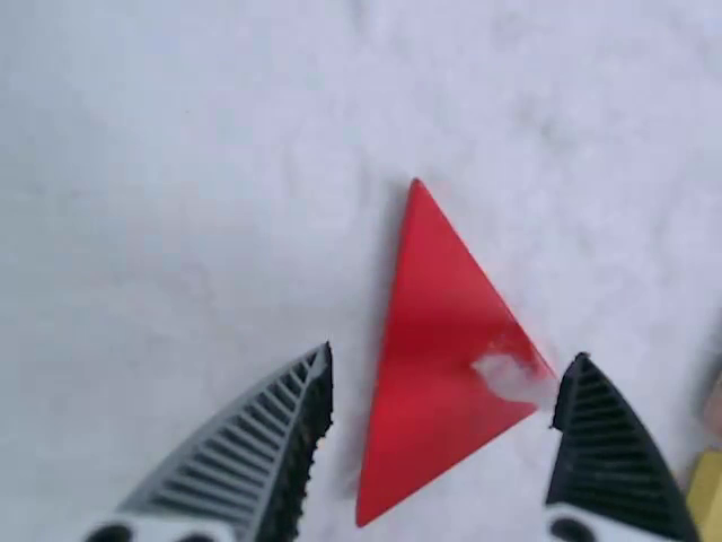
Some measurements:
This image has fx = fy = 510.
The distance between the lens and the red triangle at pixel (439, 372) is 13 cm.
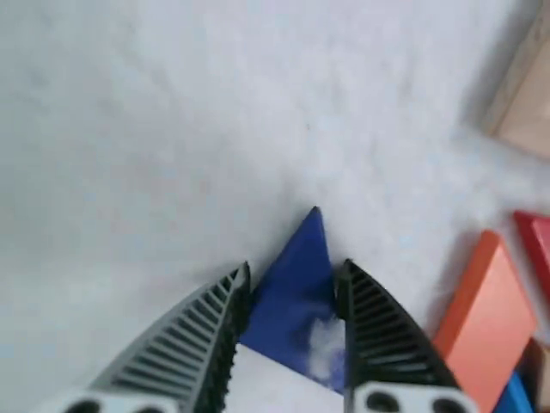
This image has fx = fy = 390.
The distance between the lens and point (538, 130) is 10 cm.
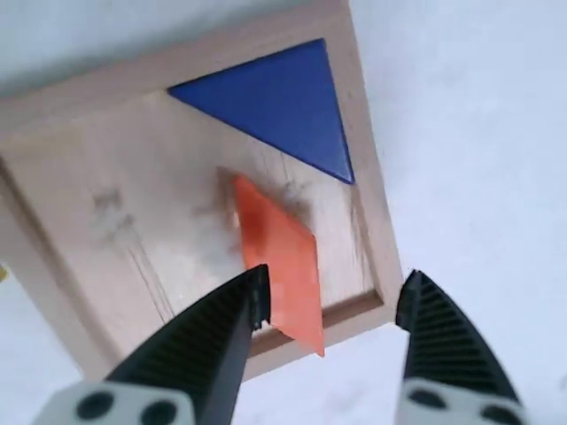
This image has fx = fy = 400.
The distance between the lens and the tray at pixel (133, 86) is 12 cm.
